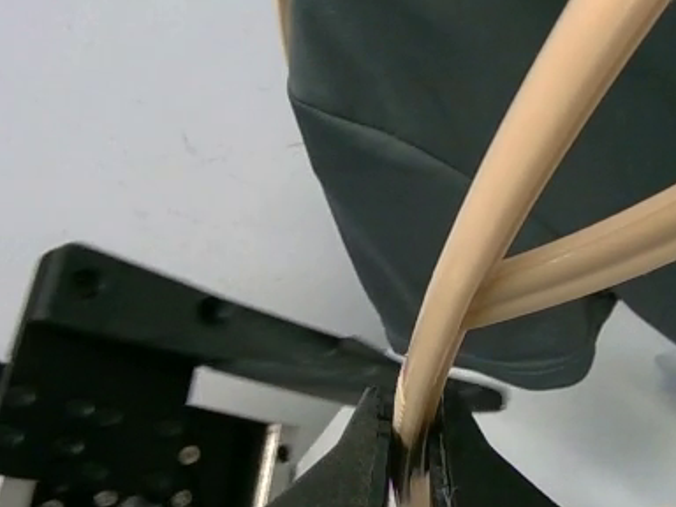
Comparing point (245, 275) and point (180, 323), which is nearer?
point (180, 323)

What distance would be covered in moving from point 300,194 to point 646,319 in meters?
0.509

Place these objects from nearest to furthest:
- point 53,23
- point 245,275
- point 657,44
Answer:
point 657,44 → point 53,23 → point 245,275

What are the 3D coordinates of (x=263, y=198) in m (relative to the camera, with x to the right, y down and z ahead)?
(-0.078, -0.058, 0.754)

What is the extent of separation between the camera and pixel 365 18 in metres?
0.210

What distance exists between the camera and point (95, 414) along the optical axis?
7.74 inches

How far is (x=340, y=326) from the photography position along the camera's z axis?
0.831m

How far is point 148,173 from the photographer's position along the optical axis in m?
0.709

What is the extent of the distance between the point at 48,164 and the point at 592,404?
0.530m

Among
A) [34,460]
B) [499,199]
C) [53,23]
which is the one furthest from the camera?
[53,23]

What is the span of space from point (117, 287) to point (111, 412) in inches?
1.45

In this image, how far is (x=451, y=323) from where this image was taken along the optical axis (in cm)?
10.4

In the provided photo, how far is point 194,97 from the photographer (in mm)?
701

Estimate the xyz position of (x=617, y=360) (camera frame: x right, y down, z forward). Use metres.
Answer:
(0.219, 0.083, 0.520)

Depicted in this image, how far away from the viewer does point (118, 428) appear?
200 millimetres

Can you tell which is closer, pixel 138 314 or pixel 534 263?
pixel 534 263

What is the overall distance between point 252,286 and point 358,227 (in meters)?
0.522

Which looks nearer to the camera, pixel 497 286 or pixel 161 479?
pixel 497 286

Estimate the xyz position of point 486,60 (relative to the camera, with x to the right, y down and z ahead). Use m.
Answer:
(0.048, -0.062, 0.223)

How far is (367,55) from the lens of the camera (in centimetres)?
21.8

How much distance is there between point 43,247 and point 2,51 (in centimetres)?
17.8

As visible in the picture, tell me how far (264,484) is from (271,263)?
555 mm

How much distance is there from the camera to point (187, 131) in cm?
70.9
